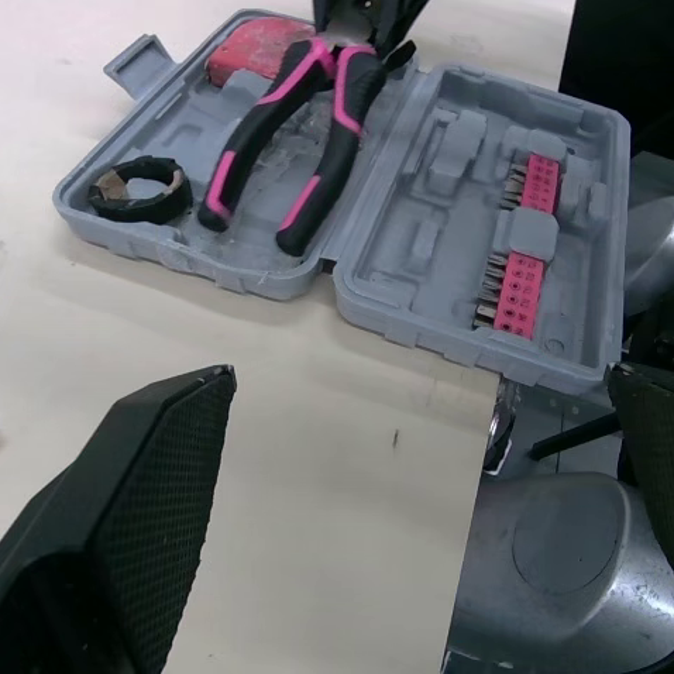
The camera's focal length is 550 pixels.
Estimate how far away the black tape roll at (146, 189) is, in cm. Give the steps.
Physical span: about 4.5 cm
Endpoints: (91, 187), (191, 191)
Span in the image = sqrt((191 - 91)^2 + (191 - 187)^2) = 100 px
Distance = focal length * physical span / span in the image = 550 * 4.5 / 100 = 24.8 cm
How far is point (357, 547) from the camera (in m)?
0.187
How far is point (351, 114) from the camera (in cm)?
23.3
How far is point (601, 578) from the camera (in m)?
0.246
